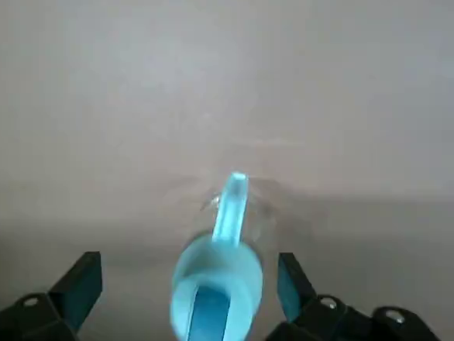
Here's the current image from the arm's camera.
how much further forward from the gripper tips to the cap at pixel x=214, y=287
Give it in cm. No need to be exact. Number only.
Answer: 2
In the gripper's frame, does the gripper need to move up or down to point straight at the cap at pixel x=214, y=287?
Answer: down
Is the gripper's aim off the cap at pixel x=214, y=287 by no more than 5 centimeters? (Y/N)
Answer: Y.
